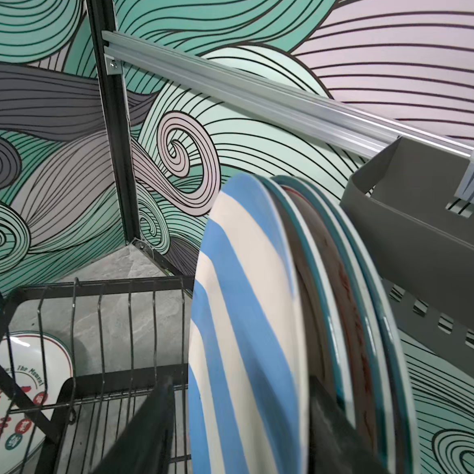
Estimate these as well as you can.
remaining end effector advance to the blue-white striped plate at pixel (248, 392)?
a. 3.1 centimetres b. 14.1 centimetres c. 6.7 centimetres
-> a
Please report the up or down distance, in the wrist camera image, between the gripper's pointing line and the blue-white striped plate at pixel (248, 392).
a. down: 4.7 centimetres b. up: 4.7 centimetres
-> a
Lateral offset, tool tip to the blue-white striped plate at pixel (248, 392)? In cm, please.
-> right: 0.7 centimetres
